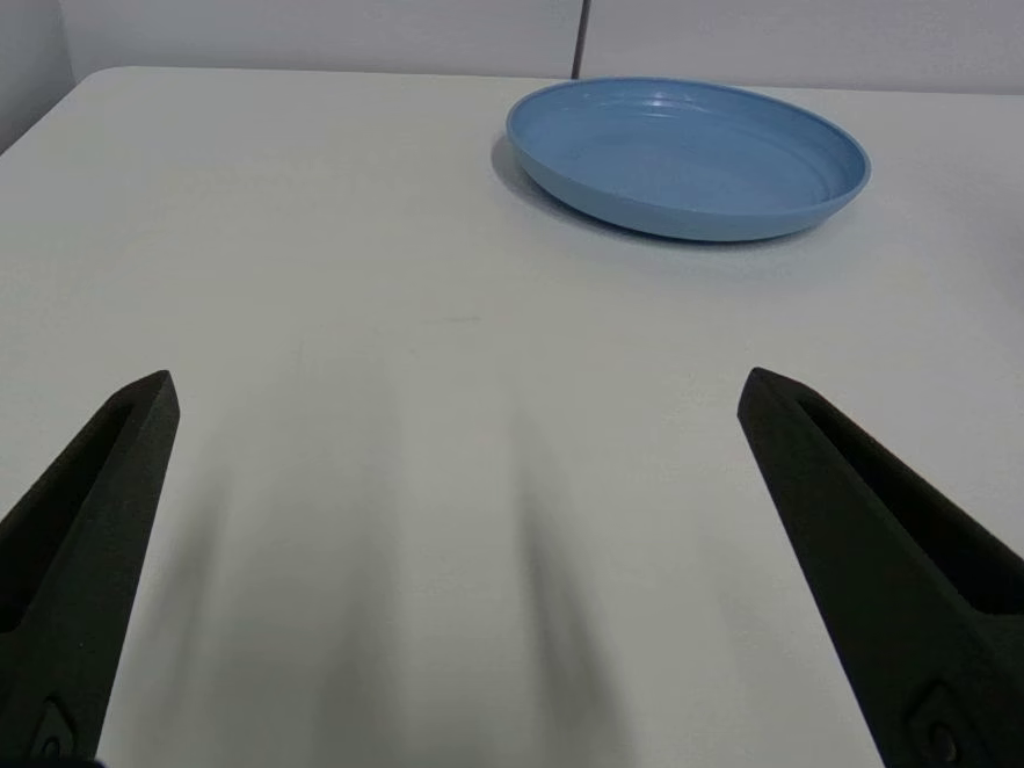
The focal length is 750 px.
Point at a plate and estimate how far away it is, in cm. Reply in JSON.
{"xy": [692, 160], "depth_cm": 45.8}
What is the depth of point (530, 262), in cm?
36.4
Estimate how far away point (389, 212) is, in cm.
40.1
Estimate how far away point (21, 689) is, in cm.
6.9
